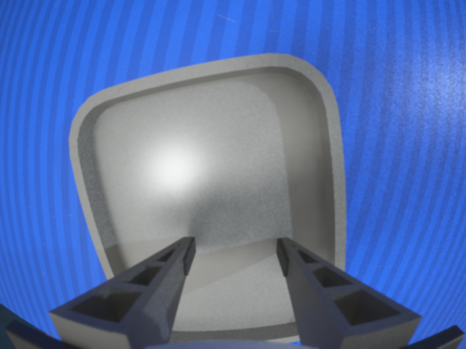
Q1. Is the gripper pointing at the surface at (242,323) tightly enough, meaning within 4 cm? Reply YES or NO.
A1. NO

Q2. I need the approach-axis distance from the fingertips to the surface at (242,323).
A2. 0.5 cm

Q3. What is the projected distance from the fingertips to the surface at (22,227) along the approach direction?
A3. 1.0 cm

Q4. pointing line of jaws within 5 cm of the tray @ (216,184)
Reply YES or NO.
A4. YES

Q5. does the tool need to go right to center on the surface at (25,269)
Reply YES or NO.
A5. NO

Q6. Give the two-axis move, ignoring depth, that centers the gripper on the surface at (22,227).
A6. 16.8 cm left, 0.7 cm down

